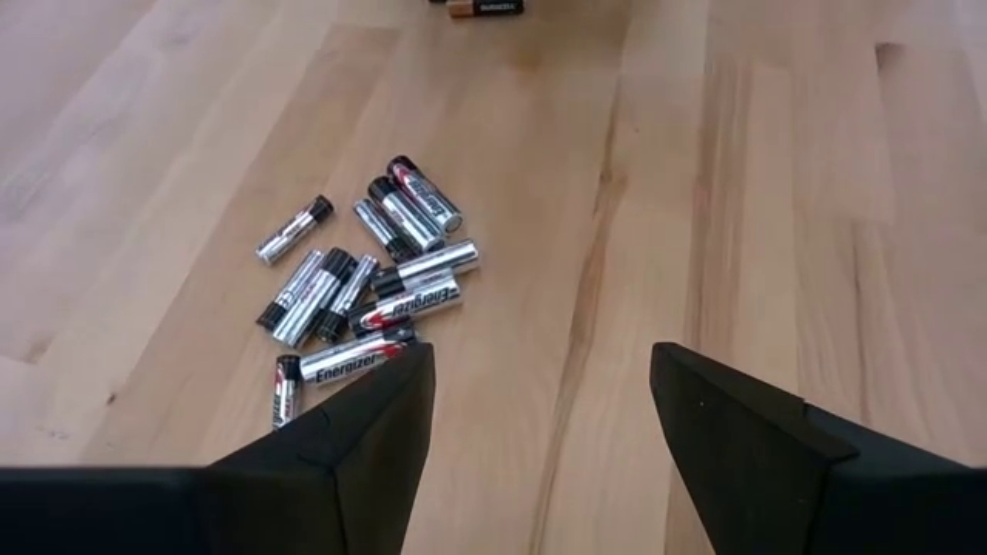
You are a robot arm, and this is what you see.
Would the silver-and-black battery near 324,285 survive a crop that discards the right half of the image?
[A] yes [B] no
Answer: A
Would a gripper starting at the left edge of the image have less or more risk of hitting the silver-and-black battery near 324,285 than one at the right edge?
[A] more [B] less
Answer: A
